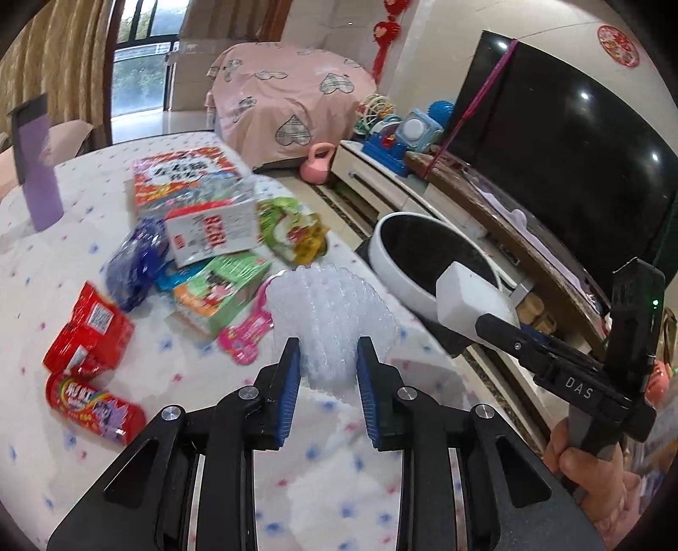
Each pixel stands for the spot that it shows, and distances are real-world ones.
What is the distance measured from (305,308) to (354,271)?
0.17 meters

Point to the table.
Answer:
[63,271]

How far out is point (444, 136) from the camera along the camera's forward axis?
102.6cm

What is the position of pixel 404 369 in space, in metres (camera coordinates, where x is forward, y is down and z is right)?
(0.224, 0.085, 0.071)

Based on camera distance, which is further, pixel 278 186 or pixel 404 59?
pixel 404 59

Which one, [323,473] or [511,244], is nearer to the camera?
[323,473]

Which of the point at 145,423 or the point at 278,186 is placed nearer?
the point at 145,423

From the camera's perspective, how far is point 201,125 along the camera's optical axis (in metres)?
2.10

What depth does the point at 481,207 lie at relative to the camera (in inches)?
31.81

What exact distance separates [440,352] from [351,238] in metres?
1.00

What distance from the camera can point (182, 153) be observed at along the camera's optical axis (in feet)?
1.16

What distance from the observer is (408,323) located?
263 mm

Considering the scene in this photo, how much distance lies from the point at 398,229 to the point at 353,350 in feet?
1.03

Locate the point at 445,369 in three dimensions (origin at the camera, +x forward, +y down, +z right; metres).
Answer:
(0.234, 0.093, 0.120)

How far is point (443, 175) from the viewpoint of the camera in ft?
2.98

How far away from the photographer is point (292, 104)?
46.48 inches

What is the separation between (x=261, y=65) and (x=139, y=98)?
7.522 ft

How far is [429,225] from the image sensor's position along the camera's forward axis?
39.7 cm
